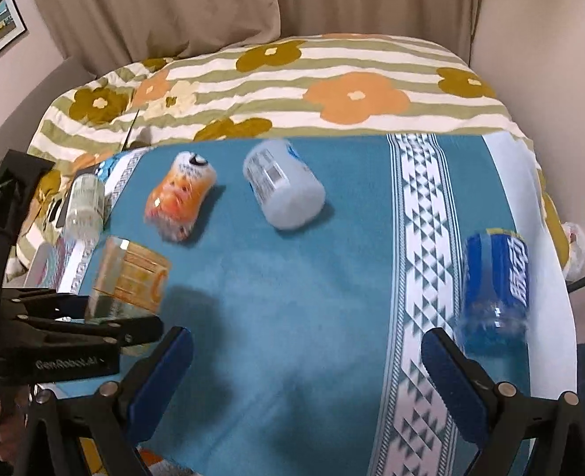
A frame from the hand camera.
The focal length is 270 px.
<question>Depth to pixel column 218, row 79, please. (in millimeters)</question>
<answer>around 877 mm</answer>
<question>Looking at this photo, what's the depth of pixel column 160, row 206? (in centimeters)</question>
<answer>around 25.1 cm</answer>
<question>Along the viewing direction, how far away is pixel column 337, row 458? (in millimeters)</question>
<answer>around 161 mm</answer>
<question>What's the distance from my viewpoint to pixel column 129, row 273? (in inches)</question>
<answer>around 6.4 in</answer>
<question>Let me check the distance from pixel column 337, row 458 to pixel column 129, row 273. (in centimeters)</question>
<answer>around 21.0 cm</answer>
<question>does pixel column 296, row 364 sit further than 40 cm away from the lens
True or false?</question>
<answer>false</answer>
